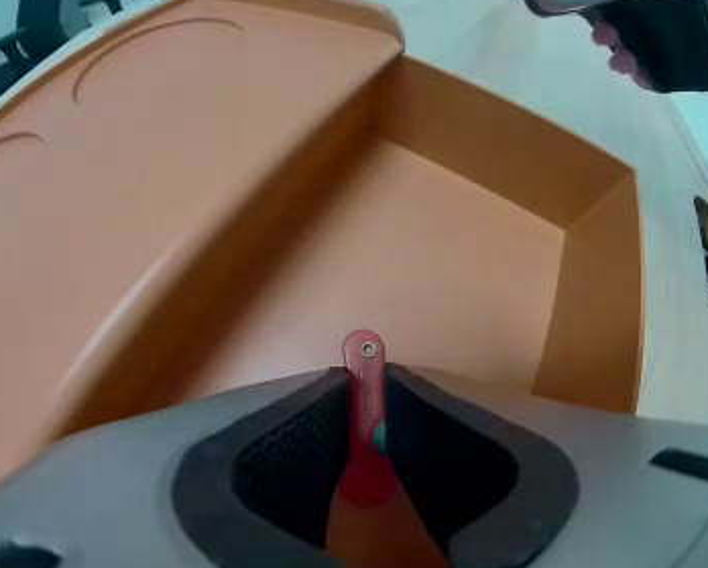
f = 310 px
Operator: I'd like the distance from the camera to the spot at <552, 169>.
Robot: 12.9 centimeters
Operator: I'd like the distance from the camera to the spot at <623, 269>.
Robot: 9.8 centimeters
Operator: I'd like the distance from the camera to the spot at <485, 226>.
Robot: 15.1 centimeters
Operator: I'd like the distance from the camera to the spot at <267, 102>.
Robot: 8.8 centimeters
Operator: I'd like the distance from the camera to the spot at <131, 84>.
Robot: 9.0 centimeters
Operator: I'd like the distance from the camera to the spot at <605, 359>.
Robot: 9.3 centimeters
